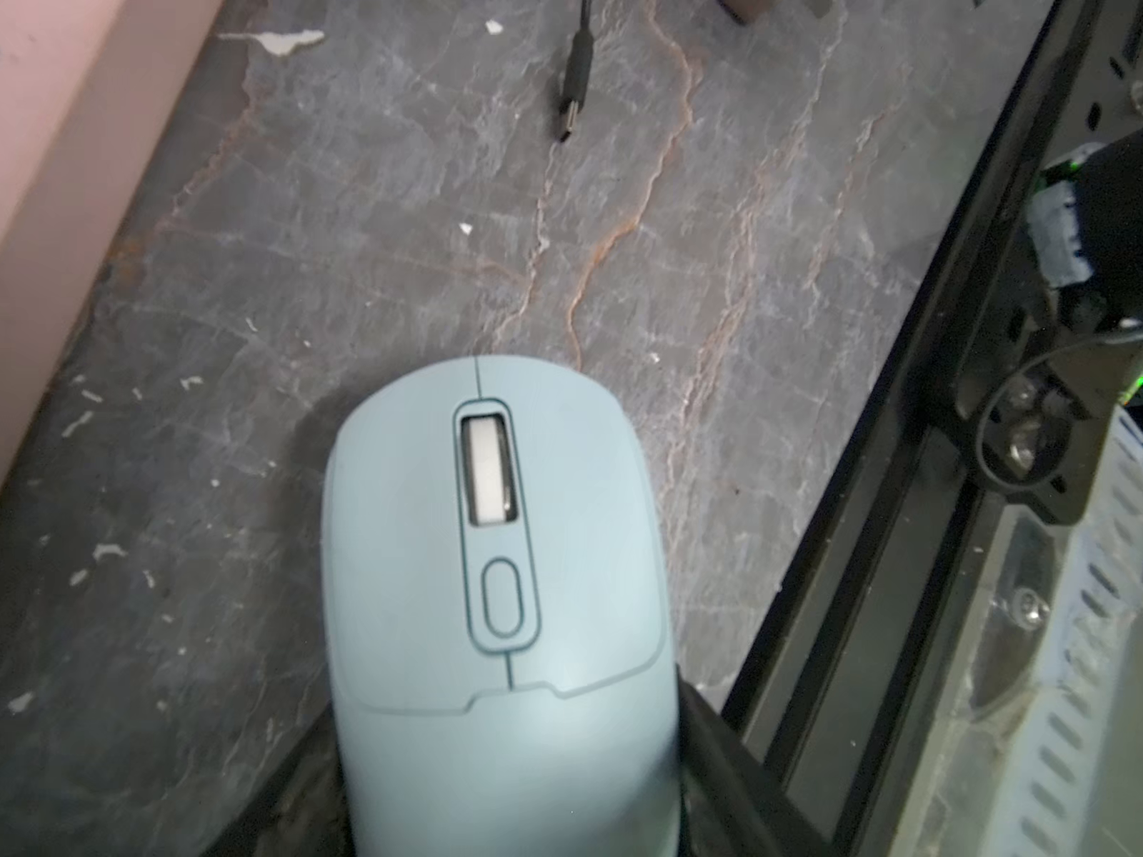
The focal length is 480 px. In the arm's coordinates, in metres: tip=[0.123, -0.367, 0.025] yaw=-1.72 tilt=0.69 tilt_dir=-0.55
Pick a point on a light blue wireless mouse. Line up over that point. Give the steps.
Light blue wireless mouse: pixel (493, 592)
Where the gripper would land: (490, 673)
Gap right in the image ~ -0.013 m
Gap up in the image ~ 0.024 m
Image right, in the arm's axes = (cos(yaw), sin(yaw)) = (cos(-1.72), sin(-1.72)) = (-0.149, -0.989)
Image up, in the arm's axes = (-sin(yaw), cos(yaw)) = (0.989, -0.149)
Move = gap right * image right + gap up * image up = -0.013 * (-0.149, -0.989) + 0.024 * (0.989, -0.149) = (0.026, 0.009) m
Goal = tip + move = (0.123, -0.367) + (0.026, 0.009) = (0.149, -0.358) m
Length of the move = sqrt(0.026**2 + 0.009**2) = 0.028 m
Lined up before the move (within 0.02 m)? 0.028 >= 0.02, so no
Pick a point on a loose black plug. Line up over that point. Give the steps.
Loose black plug: pixel (574, 103)
Where the gripper would land: (490, 673)
Gap right in the image ~ 0.023 m
Gap up in the image ~ 0.143 m
Image right, in the arm's axes = (cos(yaw), sin(yaw)) = (cos(-1.72), sin(-1.72)) = (-0.149, -0.989)
Image up, in the arm's axes = (-sin(yaw), cos(yaw)) = (0.989, -0.149)
Move = gap right * image right + gap up * image up = 0.023 * (-0.149, -0.989) + 0.143 * (0.989, -0.149) = (0.138, -0.044) m
Goal = tip + move = (0.123, -0.367) + (0.138, -0.044) = (0.261, -0.411) m
Length of the move = sqrt(0.138**2 + (-0.044)**2) = 0.145 m
Lined up before the move (within 0.02 m)? 0.145 >= 0.02, so no
